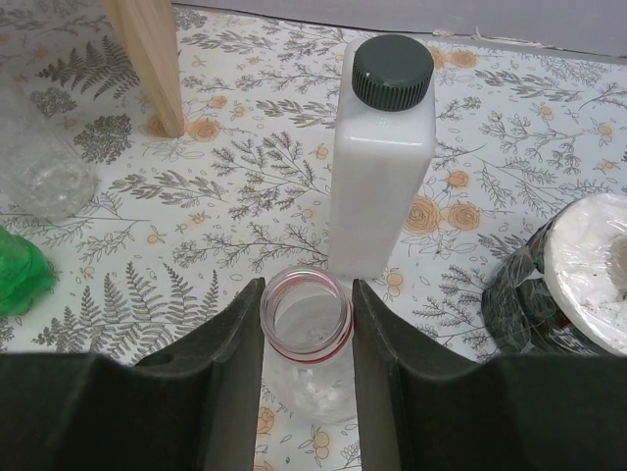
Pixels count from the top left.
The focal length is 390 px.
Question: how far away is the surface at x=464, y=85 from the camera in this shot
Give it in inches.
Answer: I'd estimate 16.0 inches.

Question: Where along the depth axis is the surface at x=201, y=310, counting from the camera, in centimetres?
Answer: It's roughly 30.2 centimetres from the lens.

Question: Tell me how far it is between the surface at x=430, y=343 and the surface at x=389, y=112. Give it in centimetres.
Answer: Roughly 11.9 centimetres in a straight line.

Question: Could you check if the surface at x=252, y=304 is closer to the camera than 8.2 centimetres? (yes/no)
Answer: no

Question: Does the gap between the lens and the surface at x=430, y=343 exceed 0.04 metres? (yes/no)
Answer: yes

